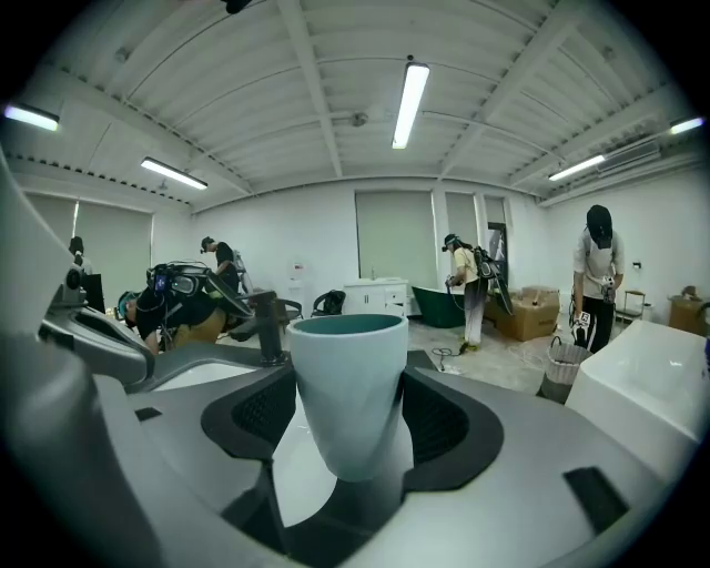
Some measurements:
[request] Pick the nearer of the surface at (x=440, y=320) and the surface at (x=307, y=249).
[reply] Going with the surface at (x=440, y=320).
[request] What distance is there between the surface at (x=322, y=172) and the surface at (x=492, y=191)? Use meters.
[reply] Around 3.62 m.
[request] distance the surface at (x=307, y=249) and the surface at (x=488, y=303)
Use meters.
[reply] I'd say 3.38 m.
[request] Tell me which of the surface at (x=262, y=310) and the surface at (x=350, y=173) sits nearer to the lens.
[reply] the surface at (x=262, y=310)
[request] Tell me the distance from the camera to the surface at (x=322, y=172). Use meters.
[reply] Somewhere near 2.78 m.
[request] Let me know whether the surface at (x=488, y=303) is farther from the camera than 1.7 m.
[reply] Yes
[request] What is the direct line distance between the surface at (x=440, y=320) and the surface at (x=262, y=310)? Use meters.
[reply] roughly 2.67 m
